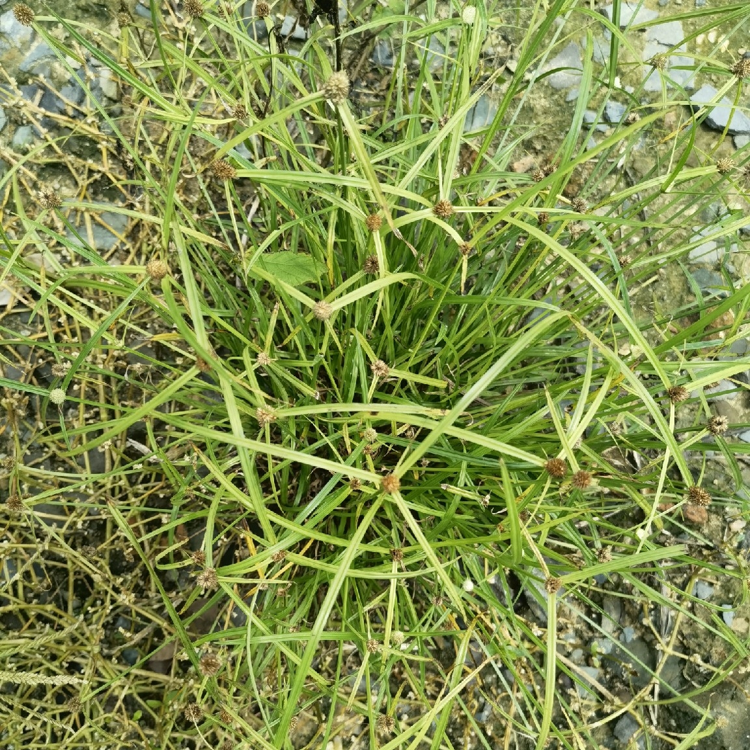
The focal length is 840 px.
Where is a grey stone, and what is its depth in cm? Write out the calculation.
Position in the image: (102, 232)
Opposite edges: (72, 242), (127, 222)
Size in the image = √((127 − 72)² + (242 − 222)²) = 59 px
True size ≈ 3.7 cm
Depth = focal length × true size / size in the image = 840 × 3.7 / 59 = 52.7 cm
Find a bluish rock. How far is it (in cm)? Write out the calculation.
Position in the image: (565, 62)
Opposite edges: (554, 88), (577, 44)
Size in the image = √((577 − 554)² + (88 − 44)²) = 50 px
True size ≈ 3.4 cm
Depth = focal length × true size / size in the image = 840 × 3.4 / 50 = 57.1 cm
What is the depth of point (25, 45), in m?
0.543
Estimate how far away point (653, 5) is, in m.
0.597
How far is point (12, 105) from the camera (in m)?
0.535
